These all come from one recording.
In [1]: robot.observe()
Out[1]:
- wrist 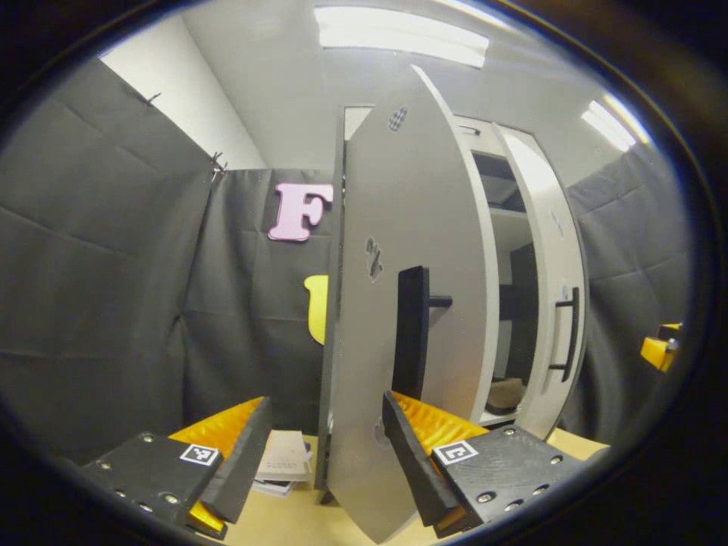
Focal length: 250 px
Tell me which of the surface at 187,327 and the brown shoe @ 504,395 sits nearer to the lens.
brown shoe @ 504,395
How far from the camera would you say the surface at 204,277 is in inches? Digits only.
36.7
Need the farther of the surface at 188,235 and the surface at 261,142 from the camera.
surface at 261,142
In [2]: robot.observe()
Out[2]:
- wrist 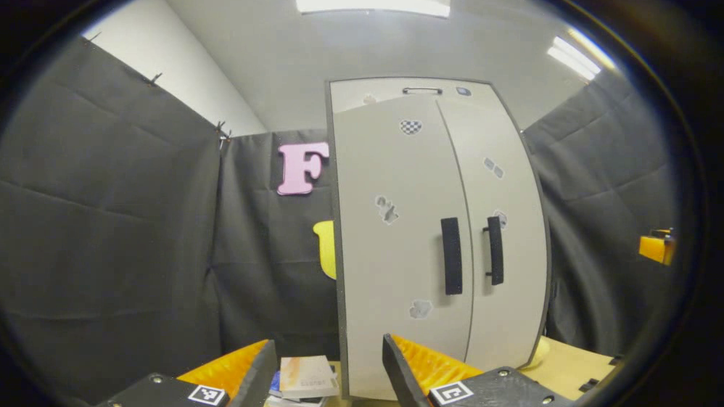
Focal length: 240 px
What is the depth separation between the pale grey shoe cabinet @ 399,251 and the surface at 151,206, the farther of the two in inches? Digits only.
10.5
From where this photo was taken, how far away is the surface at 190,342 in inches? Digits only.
24.9
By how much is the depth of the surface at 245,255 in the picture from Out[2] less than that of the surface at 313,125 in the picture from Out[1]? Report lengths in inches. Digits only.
42.4
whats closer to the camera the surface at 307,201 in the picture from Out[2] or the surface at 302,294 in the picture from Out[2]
surface at 302,294 in the picture from Out[2]
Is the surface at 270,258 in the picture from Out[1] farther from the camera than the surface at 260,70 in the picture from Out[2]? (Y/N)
N
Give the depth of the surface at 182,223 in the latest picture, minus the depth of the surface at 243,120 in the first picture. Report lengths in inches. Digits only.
-39.6
